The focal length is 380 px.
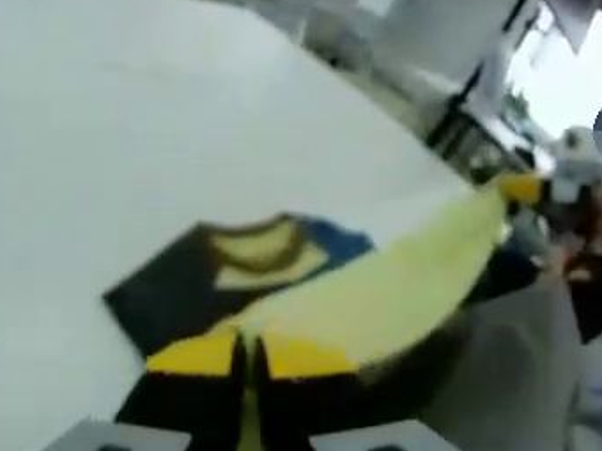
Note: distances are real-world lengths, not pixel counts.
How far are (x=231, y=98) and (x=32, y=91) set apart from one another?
1.104ft

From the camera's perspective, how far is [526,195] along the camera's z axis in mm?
360

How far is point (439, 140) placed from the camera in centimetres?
111.9

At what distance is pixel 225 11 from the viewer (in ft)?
3.64

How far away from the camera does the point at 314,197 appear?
51.2cm

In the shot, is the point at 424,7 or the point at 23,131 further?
the point at 424,7

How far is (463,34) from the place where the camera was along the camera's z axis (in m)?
4.07

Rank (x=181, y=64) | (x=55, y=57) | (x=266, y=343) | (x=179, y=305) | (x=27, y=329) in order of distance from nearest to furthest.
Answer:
(x=266, y=343), (x=27, y=329), (x=179, y=305), (x=55, y=57), (x=181, y=64)

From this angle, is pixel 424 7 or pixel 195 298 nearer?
pixel 195 298

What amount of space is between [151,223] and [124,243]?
0.130ft

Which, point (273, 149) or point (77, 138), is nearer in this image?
point (77, 138)

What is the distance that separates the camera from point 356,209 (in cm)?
53.9

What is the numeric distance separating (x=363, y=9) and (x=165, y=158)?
4297mm

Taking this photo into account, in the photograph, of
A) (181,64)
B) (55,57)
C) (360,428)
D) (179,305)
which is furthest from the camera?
(181,64)

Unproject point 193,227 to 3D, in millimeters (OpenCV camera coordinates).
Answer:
(-103, 3, 356)

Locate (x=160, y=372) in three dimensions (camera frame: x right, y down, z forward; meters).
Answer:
(-0.034, 0.038, 0.086)

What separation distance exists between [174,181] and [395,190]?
40.4 centimetres

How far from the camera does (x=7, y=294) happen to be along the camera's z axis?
0.21 meters

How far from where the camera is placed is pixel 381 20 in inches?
165.35

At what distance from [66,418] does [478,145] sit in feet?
9.12

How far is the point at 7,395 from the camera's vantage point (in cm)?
16.9

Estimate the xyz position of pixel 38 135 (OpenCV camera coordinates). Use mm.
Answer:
(-287, -93, 332)

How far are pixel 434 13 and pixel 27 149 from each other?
16.782 ft
